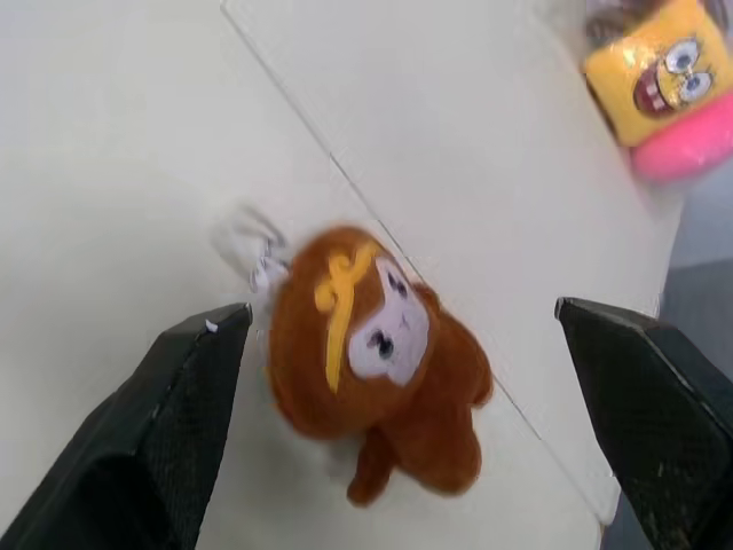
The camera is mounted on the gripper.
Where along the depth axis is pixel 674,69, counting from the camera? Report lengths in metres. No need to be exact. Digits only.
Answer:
0.41
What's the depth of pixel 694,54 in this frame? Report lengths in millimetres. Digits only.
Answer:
399
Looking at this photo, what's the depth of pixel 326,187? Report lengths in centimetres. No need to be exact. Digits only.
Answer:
21
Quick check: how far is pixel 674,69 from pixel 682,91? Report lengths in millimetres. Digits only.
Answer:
22
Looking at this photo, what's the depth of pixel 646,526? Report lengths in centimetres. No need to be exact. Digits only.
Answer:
7
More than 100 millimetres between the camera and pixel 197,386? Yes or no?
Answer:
No
